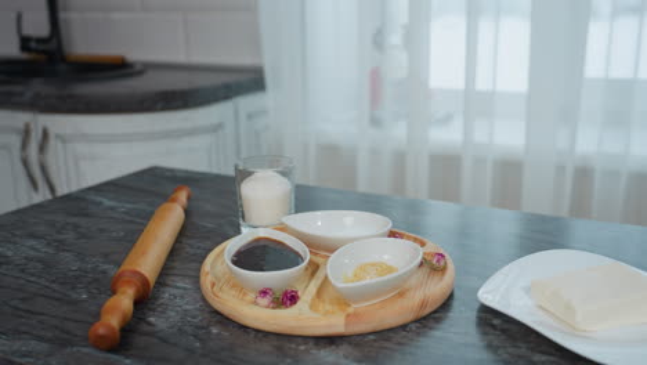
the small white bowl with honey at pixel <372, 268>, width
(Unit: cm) 7.6
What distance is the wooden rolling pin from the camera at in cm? 110.1
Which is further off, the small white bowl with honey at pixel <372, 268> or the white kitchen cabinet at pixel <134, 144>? white kitchen cabinet
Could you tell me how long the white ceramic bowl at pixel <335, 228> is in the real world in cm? 13.9
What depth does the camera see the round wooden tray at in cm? 107.8
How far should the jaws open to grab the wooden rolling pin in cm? 4.4
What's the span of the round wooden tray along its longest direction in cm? 28.3
